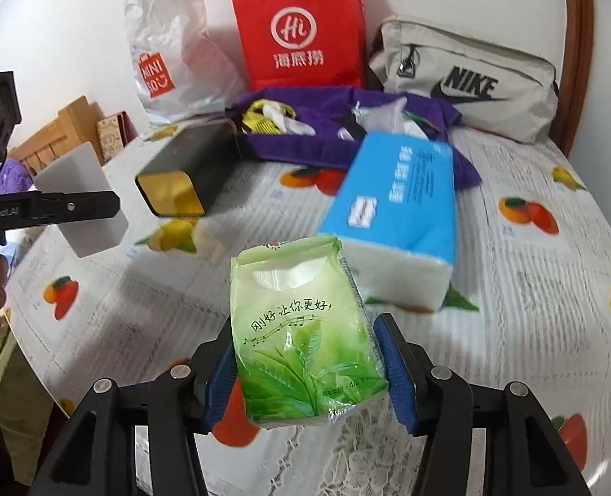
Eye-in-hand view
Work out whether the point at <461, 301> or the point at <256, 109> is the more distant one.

point at <256, 109>

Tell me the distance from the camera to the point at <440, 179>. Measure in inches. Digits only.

7.4

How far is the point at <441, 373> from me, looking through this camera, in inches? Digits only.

2.9

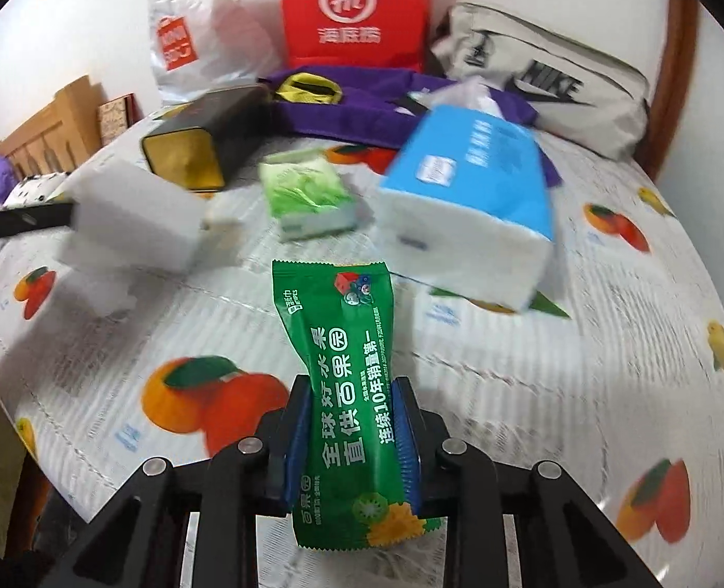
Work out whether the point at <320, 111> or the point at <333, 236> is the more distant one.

point at <320, 111>

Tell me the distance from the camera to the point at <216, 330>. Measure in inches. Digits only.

6.1

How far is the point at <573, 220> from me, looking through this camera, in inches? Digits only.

8.9

